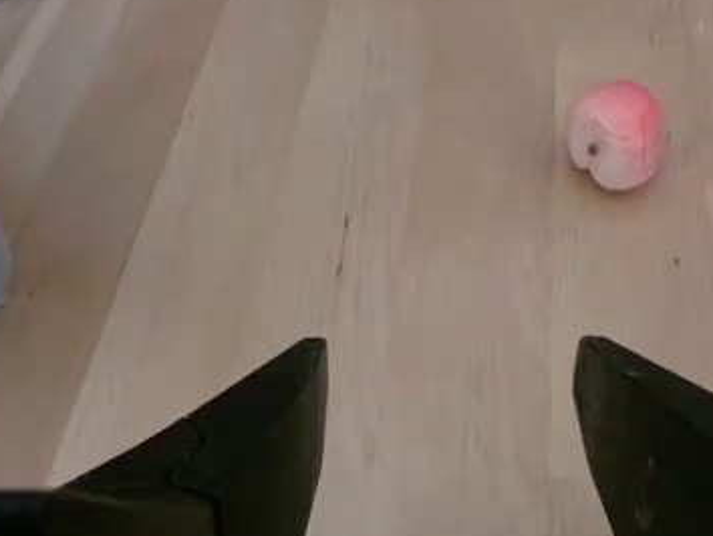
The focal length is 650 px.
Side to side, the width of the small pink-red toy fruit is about 2.8 centimeters.
